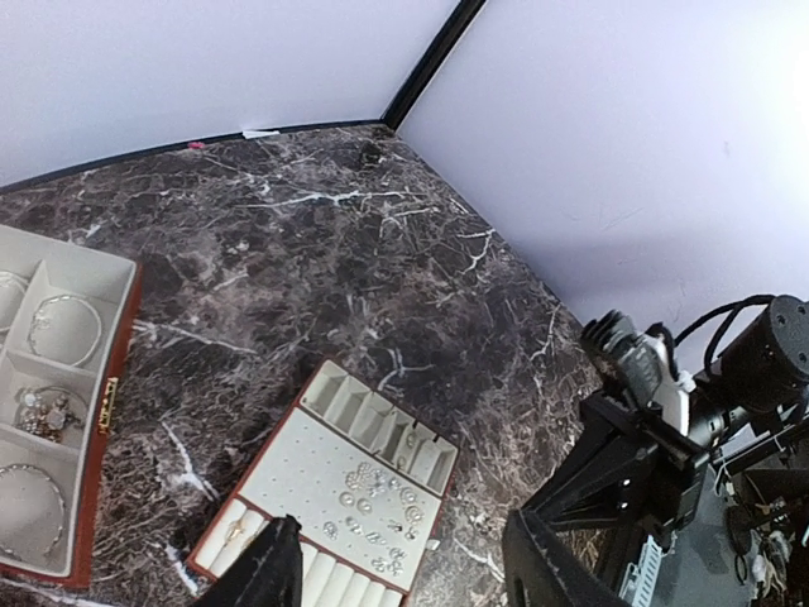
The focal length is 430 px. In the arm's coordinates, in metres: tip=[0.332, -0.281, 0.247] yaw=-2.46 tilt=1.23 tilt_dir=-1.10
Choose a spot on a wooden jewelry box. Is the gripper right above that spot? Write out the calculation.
Wooden jewelry box: at (68, 296)
Going straight down, the gripper lands at: (231, 586)
Gap right in the image ≈ -0.186 m
Gap up in the image ≈ 0.179 m
Image right, in the arm's axes = (cos(yaw), sin(yaw)) = (cos(-2.46), sin(-2.46)) = (-0.777, -0.630)
Image up, in the arm's axes = (-sin(yaw), cos(yaw)) = (0.630, -0.777)
Move = gap right · image right + gap up · image up = -0.186 · (-0.777, -0.630) + 0.179 · (0.630, -0.777) = (0.257, -0.022) m
New position = tip + move = (0.332, -0.281) + (0.257, -0.022) = (0.589, -0.303) m
Length of the move = √(0.257² + (-0.022)²) = 0.258 m
Lined up (within 0.02 m)? 0.258 ≥ 0.02, so no
